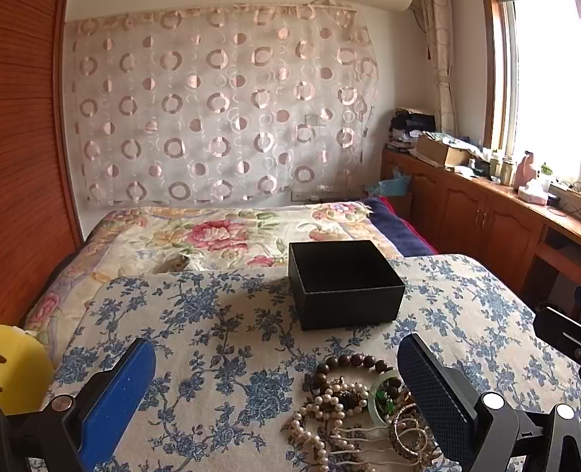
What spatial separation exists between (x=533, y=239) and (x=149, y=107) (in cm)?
240.2

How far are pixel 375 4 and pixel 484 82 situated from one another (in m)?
1.03

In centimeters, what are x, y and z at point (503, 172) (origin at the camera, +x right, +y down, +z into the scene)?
(130.2, -40.9, 147.5)

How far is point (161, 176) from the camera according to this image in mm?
2020

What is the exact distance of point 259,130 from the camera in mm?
2068

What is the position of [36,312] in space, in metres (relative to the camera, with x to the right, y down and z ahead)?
(-0.723, 0.208, 0.611)

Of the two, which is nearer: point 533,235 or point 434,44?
point 533,235

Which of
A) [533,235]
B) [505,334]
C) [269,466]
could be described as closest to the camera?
[269,466]

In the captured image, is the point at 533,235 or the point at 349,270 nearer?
the point at 349,270

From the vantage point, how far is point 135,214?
1323 mm

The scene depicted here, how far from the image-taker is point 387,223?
1.41 metres

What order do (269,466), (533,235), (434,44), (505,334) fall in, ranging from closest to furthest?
(269,466)
(505,334)
(533,235)
(434,44)

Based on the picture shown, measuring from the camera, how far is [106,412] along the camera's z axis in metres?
0.06

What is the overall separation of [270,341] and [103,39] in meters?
2.31

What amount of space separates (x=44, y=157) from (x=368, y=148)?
216.1cm

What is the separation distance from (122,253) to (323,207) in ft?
3.25

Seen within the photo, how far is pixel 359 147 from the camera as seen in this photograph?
2249 mm

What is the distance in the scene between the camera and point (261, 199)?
2279mm

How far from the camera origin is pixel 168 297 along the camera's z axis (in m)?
0.40

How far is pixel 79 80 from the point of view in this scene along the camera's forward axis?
155.1 cm

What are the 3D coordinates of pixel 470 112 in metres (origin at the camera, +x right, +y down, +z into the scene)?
(1.324, -0.927, 1.794)

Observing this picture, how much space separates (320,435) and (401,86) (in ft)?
8.34
